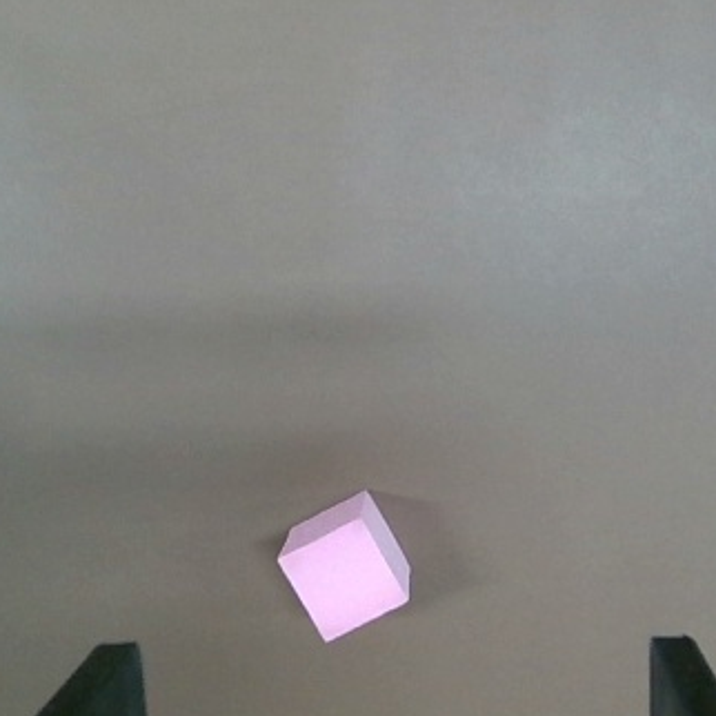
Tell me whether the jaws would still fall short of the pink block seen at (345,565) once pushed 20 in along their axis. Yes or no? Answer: no
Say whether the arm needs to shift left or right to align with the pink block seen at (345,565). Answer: left
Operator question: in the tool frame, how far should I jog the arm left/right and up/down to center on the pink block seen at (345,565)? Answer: left: 2.1 in, then down: 4.9 in
